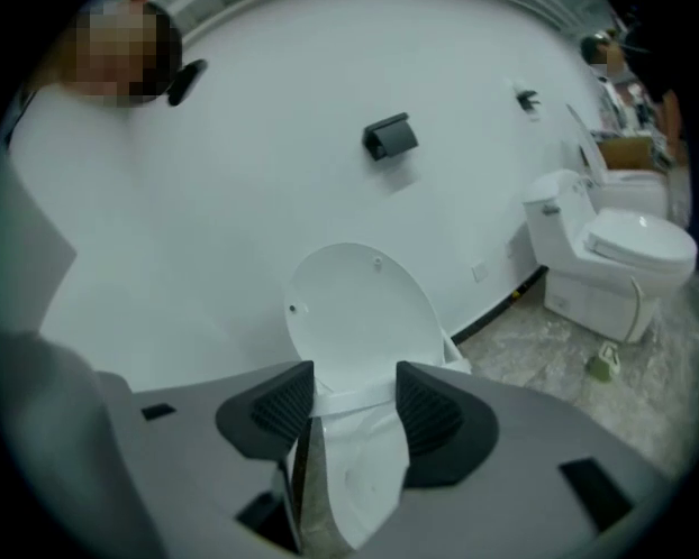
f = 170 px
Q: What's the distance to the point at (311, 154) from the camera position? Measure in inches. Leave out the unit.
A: 21.7
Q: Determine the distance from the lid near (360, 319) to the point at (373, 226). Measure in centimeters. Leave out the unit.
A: 39.6
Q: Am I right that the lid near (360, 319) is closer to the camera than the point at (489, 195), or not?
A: Yes
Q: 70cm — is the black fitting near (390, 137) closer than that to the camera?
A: Yes
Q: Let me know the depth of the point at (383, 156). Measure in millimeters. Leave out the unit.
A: 551
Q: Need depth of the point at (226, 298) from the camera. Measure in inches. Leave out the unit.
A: 27.6
